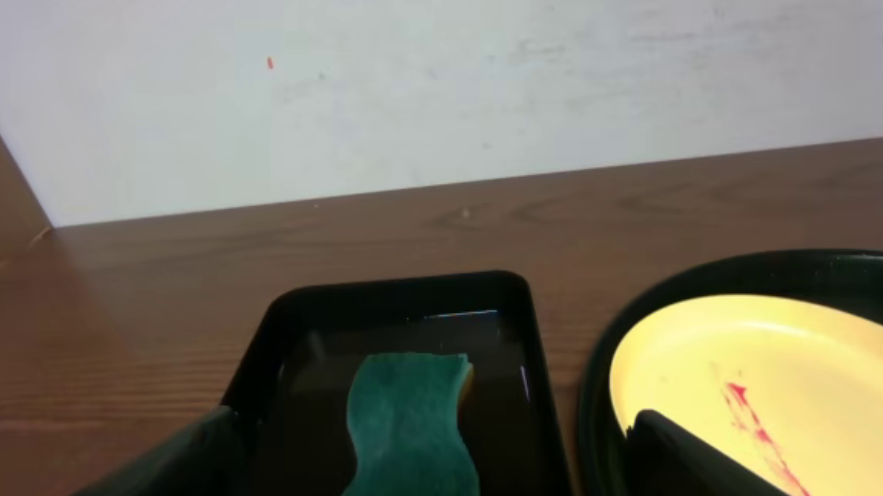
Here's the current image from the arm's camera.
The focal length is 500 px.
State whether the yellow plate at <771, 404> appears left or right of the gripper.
Right

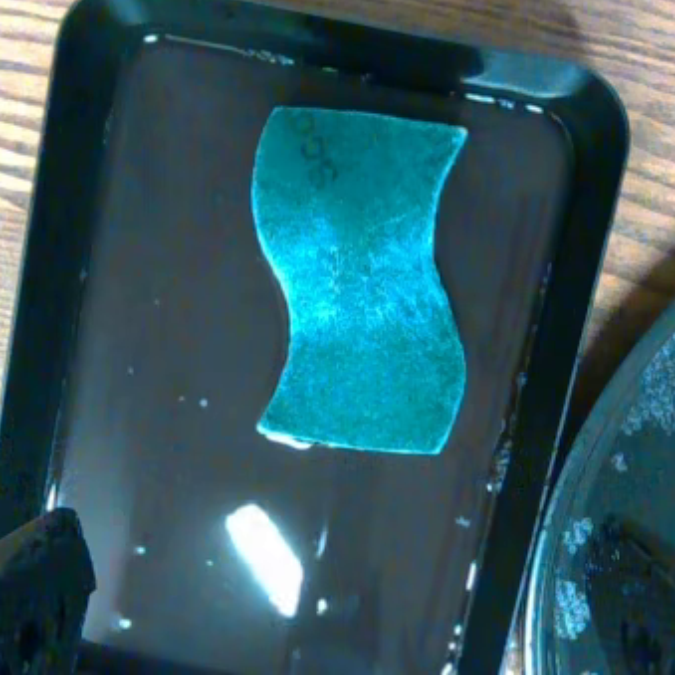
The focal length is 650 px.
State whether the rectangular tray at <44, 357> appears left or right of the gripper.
Left

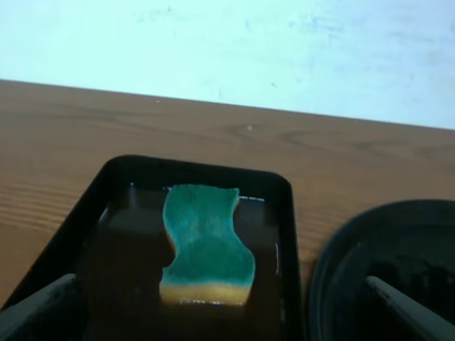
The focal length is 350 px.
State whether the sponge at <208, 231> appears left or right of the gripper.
Left

